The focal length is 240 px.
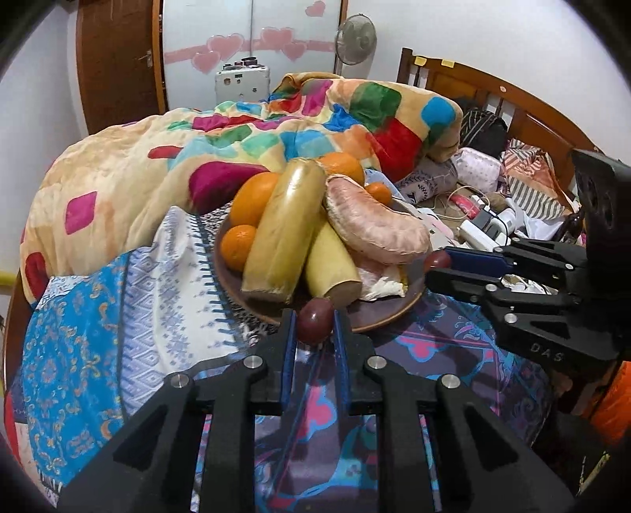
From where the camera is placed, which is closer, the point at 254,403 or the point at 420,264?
the point at 254,403

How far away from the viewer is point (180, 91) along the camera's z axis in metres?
1.309

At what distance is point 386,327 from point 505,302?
0.093m

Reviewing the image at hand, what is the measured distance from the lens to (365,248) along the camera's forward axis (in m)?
0.176

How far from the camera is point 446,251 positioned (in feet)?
0.533

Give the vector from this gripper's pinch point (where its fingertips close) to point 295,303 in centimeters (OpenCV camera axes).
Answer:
(-1.5, 0.0, 4.1)

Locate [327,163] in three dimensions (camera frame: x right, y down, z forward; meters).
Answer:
(0.011, -0.087, 0.221)

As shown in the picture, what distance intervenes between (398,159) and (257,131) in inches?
13.49

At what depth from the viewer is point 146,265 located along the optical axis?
7.10 inches

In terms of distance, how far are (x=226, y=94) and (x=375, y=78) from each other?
1.108m

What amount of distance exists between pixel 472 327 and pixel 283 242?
17.1 cm

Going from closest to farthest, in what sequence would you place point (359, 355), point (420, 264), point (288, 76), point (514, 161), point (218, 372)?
point (359, 355) < point (218, 372) < point (420, 264) < point (514, 161) < point (288, 76)

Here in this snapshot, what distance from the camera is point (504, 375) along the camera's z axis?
135 millimetres

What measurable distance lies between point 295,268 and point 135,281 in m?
0.149

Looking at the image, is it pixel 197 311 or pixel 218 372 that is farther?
pixel 197 311

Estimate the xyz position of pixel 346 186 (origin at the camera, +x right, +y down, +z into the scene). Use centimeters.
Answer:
(2.6, -5.7, 19.7)

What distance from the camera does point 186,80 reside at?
4.184 ft

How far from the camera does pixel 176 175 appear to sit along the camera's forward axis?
33.9cm

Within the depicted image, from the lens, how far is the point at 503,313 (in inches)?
3.83

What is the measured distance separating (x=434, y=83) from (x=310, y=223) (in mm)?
1515

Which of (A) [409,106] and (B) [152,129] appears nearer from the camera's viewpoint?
(A) [409,106]

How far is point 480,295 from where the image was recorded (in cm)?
11.8

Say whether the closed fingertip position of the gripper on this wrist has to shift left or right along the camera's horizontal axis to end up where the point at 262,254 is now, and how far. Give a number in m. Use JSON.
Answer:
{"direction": "left", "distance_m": 0.033}

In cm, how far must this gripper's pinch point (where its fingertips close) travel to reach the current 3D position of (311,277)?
3.8

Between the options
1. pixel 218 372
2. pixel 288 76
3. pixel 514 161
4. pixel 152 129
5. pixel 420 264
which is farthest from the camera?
pixel 288 76

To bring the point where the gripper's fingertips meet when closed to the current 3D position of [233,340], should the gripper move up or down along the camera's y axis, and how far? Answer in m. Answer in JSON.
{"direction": "down", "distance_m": 0.027}

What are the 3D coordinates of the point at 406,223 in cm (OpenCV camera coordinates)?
(6.9, -2.4, 17.8)
